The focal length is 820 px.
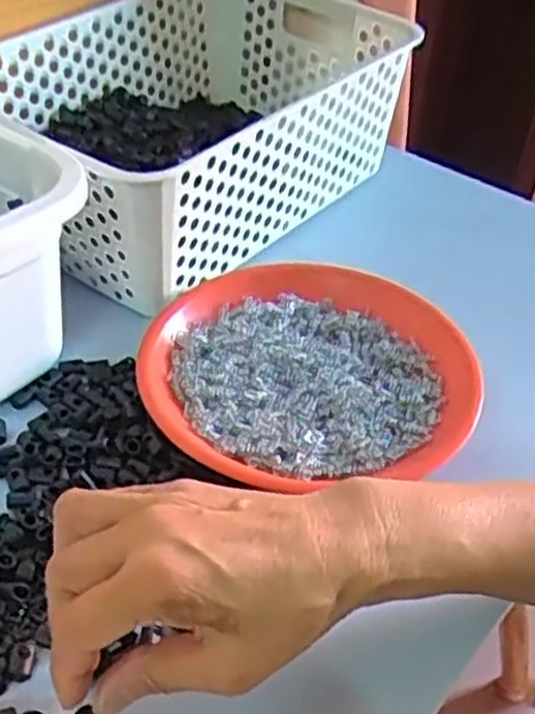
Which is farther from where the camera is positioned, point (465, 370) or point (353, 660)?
point (465, 370)

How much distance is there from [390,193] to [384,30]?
4.71 inches

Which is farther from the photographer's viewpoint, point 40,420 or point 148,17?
point 148,17

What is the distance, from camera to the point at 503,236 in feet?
2.28

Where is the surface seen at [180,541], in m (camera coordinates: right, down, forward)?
(-0.032, 0.068, 0.297)

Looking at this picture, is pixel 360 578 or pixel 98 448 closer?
pixel 360 578

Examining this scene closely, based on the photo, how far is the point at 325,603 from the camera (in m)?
0.30

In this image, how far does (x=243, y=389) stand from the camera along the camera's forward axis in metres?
0.47

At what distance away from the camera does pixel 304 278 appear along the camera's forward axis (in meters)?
0.55

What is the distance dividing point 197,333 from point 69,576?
8.40 inches

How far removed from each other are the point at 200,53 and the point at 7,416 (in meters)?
0.39

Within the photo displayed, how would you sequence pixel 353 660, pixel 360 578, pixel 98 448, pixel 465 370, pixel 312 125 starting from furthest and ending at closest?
pixel 312 125 > pixel 465 370 > pixel 98 448 > pixel 353 660 > pixel 360 578

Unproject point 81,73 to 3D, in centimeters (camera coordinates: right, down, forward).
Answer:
(-13.7, -20.7, 62.5)

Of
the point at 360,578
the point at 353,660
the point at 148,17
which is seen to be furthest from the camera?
the point at 148,17

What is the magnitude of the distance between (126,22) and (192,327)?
0.893 feet

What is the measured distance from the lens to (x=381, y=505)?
0.33 meters

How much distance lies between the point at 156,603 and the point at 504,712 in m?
0.89

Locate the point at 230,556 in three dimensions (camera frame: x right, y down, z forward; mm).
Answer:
(-14, 74, 298)

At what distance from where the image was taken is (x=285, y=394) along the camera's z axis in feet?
1.56

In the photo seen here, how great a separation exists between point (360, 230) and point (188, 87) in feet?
0.63

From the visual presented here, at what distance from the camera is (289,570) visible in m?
0.30

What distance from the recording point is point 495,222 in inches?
27.00

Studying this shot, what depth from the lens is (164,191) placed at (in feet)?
1.52
